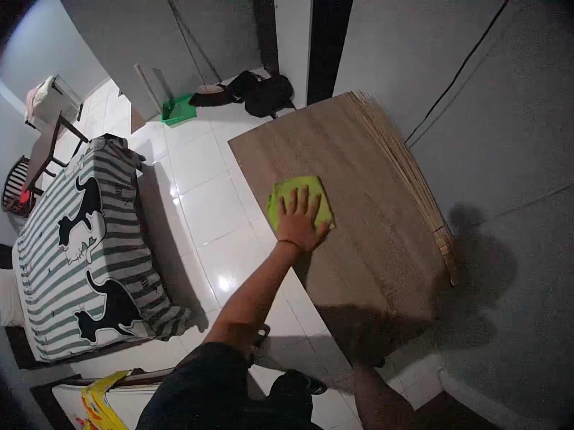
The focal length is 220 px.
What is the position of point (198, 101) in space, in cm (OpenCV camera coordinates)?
(-78.5, -98.9, 164.0)

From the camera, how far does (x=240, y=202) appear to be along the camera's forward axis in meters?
1.443

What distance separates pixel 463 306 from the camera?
0.506 m

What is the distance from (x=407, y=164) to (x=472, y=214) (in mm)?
284

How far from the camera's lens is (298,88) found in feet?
4.025

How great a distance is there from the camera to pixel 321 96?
3.649 ft

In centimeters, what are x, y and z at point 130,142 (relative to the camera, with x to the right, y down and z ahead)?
(-152.4, -69.8, 165.6)

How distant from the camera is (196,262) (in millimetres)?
1325

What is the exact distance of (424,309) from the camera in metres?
0.503

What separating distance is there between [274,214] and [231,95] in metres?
1.543

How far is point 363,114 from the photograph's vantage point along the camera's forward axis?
66.9cm

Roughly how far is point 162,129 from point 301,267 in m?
1.912

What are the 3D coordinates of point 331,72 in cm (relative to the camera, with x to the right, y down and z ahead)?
(21.7, -72.6, 93.7)

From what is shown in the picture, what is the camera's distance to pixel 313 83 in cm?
106.3

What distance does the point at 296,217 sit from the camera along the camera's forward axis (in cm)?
56.6

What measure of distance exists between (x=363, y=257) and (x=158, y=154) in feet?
5.998
